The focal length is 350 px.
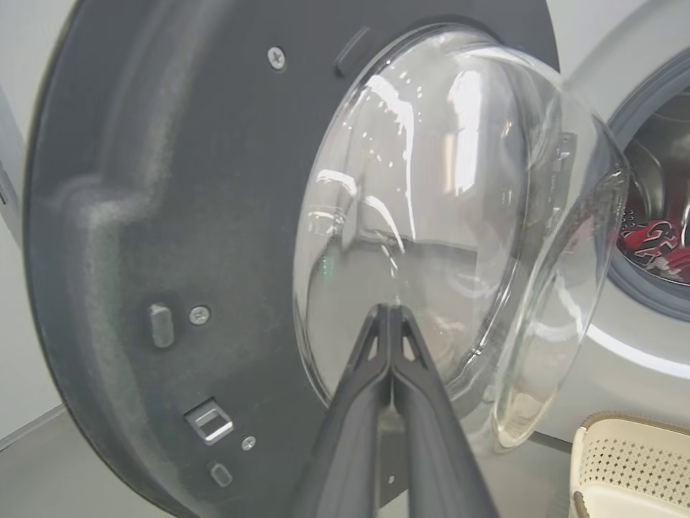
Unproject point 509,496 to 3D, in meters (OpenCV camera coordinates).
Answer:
(0.241, 0.351, 0.493)

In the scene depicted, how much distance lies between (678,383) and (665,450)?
0.325ft

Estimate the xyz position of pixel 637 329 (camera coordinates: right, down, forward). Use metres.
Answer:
(0.381, 0.094, 0.415)

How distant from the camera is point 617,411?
45.3 centimetres

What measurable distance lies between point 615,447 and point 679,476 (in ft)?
0.292

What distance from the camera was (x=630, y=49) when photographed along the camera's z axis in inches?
12.25

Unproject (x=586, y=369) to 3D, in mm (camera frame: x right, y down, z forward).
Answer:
(338, 157, 459)

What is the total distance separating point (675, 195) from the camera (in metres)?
0.576

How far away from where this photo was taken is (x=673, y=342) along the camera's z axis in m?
0.395

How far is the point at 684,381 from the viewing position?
0.388 metres

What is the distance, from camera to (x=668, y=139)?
1.834 feet

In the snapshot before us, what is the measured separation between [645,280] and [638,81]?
23.4 cm

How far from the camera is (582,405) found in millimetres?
483

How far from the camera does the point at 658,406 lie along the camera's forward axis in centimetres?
42.0

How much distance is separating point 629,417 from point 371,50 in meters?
0.565

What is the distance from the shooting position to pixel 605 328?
0.436 metres

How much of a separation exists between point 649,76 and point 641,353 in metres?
0.340
